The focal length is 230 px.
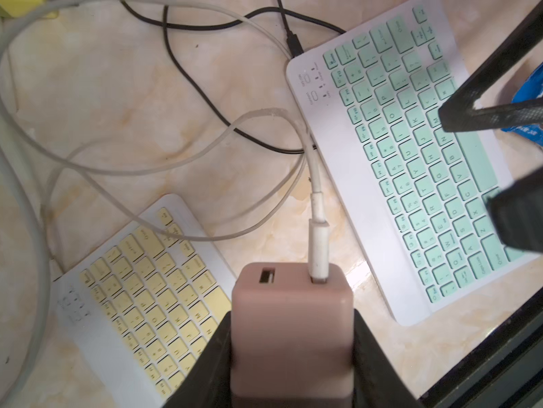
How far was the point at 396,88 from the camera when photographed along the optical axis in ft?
0.631

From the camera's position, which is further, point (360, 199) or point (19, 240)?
point (19, 240)

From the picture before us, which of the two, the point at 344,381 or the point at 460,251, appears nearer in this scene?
the point at 344,381

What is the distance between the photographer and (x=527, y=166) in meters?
0.193

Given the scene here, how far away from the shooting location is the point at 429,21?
18.9 centimetres

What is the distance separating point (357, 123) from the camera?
19.7 cm

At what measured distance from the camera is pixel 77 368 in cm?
23.0

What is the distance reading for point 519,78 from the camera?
191 mm

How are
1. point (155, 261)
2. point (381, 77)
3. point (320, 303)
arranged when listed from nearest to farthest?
point (320, 303), point (381, 77), point (155, 261)

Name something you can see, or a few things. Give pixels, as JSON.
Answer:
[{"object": "black cable plug", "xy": [294, 45]}, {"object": "white cable plug", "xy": [318, 248]}]

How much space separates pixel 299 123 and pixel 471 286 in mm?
212

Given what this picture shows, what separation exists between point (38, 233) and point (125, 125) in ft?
0.404

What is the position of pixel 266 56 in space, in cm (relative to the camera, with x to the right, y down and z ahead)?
(-0.4, -12.8, 20.7)

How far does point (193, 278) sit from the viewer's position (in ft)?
0.715

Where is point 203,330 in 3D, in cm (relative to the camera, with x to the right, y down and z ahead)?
(-6.1, 10.8, 21.8)

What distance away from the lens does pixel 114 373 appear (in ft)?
0.741

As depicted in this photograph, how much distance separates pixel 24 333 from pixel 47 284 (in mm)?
48

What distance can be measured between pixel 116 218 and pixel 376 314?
256 millimetres
